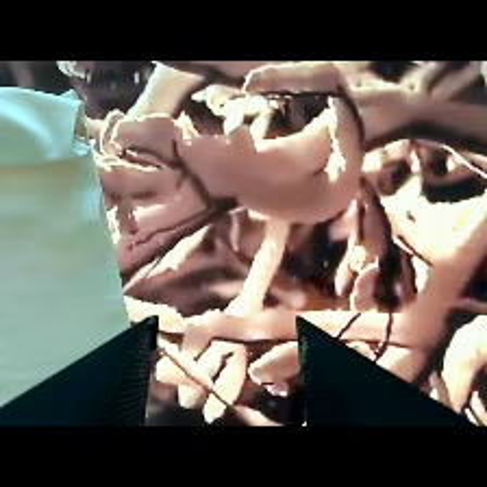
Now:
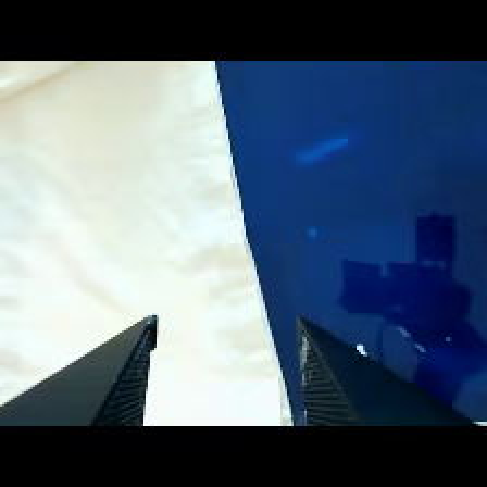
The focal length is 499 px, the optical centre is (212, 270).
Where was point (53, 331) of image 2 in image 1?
out of view
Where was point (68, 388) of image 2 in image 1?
on the gripper
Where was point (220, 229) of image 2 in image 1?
hidden
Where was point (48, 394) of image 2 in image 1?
on the gripper
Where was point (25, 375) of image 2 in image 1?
out of view
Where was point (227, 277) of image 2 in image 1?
hidden
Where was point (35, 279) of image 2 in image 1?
out of view
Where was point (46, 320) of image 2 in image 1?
out of view
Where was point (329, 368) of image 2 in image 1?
on the gripper
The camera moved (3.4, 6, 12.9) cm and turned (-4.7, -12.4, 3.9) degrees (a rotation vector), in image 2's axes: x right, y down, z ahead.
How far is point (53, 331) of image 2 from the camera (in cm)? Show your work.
In image 1: out of view, so can't triangulate
Estimated depth ≈ 41.6 cm
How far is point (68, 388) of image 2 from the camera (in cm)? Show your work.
In image 1: it moves with the camera, so can't triangulate
Estimated depth ≈ 11.5 cm
